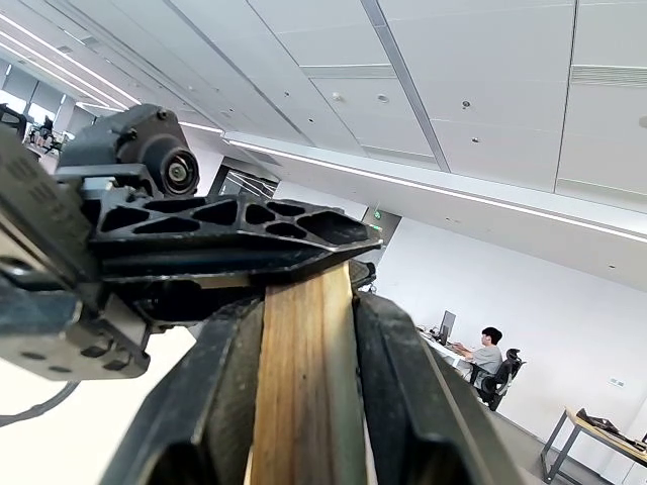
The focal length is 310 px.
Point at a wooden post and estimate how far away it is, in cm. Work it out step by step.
Position in the image: (308, 431)
Edges: (259, 374), (355, 374)
Apparent size = 355 − 259 = 96 px
Physical size ≈ 2.6 cm
Depth = focal length × physical size ÷ apparent size = 310 × 2.6 ÷ 96 = 8.4 cm
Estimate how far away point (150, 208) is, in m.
0.10
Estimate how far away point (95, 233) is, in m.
0.09
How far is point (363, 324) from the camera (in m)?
0.09
